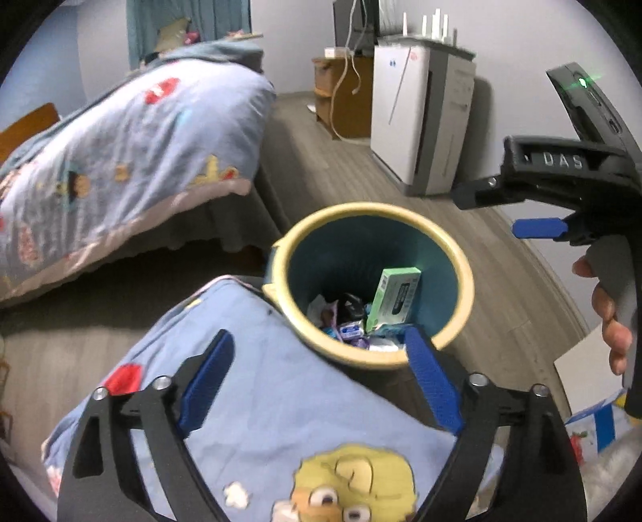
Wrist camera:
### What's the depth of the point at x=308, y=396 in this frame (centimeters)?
22.4 centimeters

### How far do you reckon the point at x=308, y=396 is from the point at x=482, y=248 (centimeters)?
73.7 centimeters

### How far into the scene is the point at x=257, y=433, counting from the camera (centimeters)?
19.7 centimeters

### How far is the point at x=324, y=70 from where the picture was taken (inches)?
43.1 inches

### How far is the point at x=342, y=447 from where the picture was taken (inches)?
7.4 inches

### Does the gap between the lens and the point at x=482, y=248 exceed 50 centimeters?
yes

